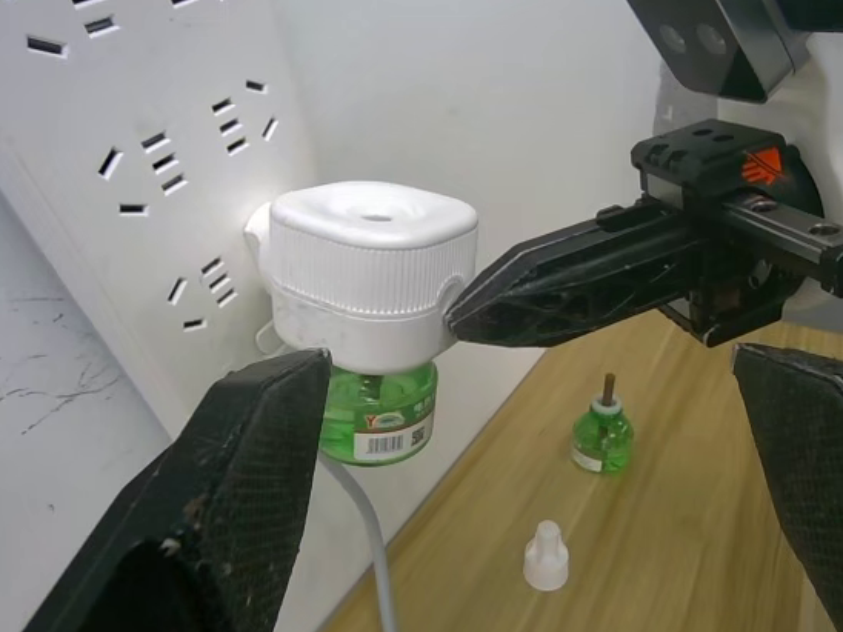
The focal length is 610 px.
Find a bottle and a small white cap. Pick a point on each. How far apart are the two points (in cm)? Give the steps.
Bottle: at (377, 422), depth ≈ 18.0 cm
Small white cap: at (545, 557), depth ≈ 35.3 cm
Gap across the image ≈ 12.5 cm
Depth gap = 35.3 − 18.0 = 17.3 cm
Distance = √(gap across the image² + depth gap²) = √(12.5² + 17.3²) = 21.3 cm
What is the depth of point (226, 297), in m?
0.195
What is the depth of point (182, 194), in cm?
17.3
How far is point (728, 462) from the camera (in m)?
0.442
